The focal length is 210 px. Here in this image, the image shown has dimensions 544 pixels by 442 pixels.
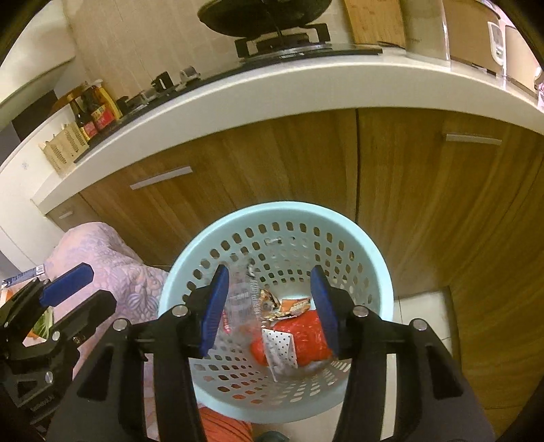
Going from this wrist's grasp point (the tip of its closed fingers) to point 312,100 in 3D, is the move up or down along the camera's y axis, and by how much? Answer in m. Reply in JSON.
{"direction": "up", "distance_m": 0.161}

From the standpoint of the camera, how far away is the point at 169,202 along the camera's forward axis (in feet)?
1.16

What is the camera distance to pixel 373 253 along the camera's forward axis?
0.20m

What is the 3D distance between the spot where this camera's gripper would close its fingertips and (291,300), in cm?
34.1

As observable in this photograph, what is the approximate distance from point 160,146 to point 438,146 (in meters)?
0.39

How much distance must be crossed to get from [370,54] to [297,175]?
21.1 cm

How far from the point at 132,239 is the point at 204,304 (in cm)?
53.3

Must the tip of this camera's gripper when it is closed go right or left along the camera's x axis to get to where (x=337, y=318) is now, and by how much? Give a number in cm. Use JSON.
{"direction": "right", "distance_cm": 2.6}

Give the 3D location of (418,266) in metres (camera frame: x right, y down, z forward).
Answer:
(0.402, 0.123, 0.460)

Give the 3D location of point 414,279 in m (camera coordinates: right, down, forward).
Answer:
(0.448, 0.182, 0.523)

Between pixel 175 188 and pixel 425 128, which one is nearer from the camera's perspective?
pixel 425 128

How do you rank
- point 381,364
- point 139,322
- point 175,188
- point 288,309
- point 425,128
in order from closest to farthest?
point 381,364 < point 425,128 < point 139,322 < point 175,188 < point 288,309

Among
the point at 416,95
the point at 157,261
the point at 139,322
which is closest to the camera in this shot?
the point at 416,95

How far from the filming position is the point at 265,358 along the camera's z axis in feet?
1.10

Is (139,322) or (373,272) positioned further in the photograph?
(139,322)

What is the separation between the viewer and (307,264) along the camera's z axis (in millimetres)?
355

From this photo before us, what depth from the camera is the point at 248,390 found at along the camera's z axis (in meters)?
0.19

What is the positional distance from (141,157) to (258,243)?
22.9cm

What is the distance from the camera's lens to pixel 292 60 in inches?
8.65

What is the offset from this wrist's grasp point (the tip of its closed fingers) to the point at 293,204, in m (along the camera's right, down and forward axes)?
(0.029, -0.059, 0.153)

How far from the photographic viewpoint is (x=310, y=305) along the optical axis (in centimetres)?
41.5

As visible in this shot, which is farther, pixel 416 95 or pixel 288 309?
pixel 288 309

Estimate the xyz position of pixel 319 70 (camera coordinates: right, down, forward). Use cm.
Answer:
(4.7, -14.7, 16.1)

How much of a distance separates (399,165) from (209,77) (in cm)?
31.2

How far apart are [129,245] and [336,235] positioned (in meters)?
0.56

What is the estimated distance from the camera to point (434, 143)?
0.21 m

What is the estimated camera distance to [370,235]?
1.241 feet
